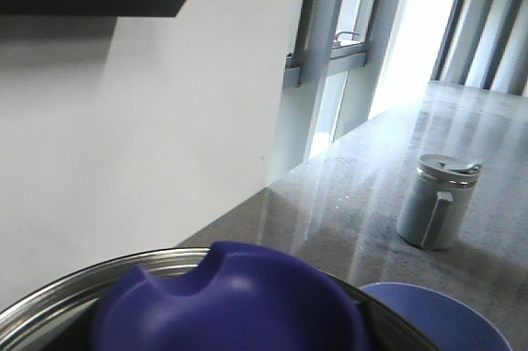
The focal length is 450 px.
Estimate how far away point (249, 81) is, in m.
0.63
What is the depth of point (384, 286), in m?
0.48
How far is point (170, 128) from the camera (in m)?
0.51
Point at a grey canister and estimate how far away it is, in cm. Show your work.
Pixel: (441, 190)
Endpoints: (421, 247), (452, 157)
Size in the image = sqrt((452 - 421)^2 + (247 - 157)^2) = 95 px
True size ≈ 14.4 cm
Distance from the camera = focal length * true size / size in the image = 450 * 14.4 / 95 = 68.2 cm
